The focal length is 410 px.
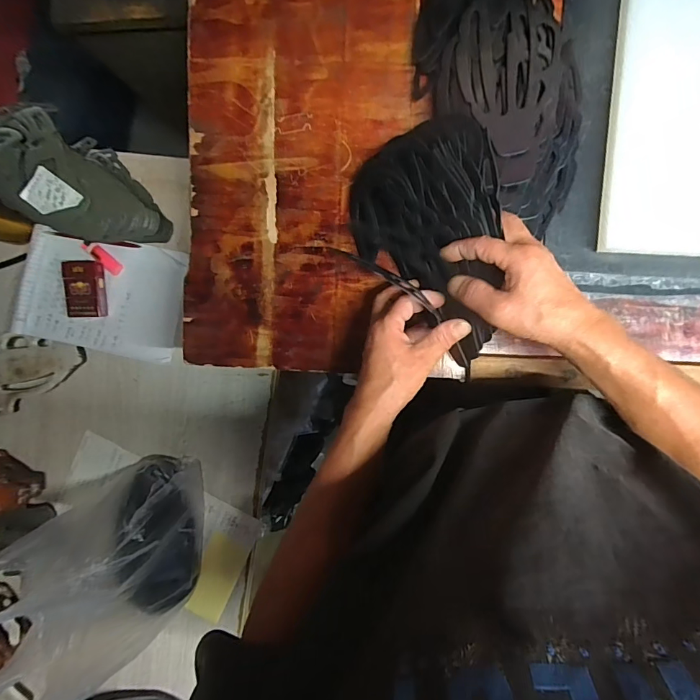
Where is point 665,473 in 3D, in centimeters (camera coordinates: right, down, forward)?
(21.3, 8.4, 27.7)

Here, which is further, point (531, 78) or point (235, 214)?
point (235, 214)

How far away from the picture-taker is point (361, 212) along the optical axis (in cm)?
48.4

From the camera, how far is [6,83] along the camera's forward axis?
1265 mm

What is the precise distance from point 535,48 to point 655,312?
31.7cm

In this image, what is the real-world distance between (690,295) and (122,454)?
2.807 ft

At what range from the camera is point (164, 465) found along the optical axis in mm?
669

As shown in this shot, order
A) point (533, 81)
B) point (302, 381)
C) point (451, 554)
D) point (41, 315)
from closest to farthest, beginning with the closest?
point (451, 554) → point (533, 81) → point (41, 315) → point (302, 381)

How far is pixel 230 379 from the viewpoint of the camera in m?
0.679

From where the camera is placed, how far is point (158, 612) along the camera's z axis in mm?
644

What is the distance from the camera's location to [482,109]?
17.40 inches

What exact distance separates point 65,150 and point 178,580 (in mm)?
649

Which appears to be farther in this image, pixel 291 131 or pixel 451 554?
pixel 291 131

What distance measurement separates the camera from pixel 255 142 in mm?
511

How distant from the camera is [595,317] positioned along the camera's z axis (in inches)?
13.38

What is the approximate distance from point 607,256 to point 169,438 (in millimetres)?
700

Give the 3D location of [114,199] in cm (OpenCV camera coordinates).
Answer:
(-31.6, -20.2, 54.9)

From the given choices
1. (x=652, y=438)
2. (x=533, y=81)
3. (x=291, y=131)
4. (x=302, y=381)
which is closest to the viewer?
(x=652, y=438)

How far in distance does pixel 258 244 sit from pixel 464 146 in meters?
0.264

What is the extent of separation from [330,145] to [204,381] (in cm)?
42.0

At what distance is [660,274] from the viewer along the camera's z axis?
463 mm

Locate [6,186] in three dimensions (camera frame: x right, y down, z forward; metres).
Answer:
(-0.435, -0.207, 0.518)
